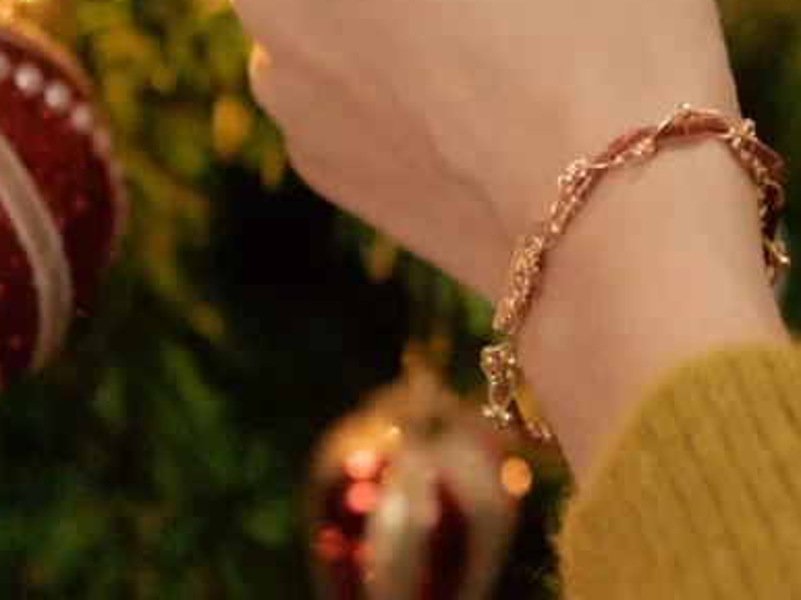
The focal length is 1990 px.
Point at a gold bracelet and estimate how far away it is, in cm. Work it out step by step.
Position in the image: (565, 216)
Endpoints: (482, 366), (748, 121)
Apparent span = √((748 - 482)² + (366 - 121)²) = 362 px
Physical span ≈ 6.9 cm
Depth = focal length · physical span / apparent span = 1990 · 6.9 / 362 = 37.9 cm
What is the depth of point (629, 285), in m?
0.363
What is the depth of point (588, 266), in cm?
37.0
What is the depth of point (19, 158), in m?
0.396
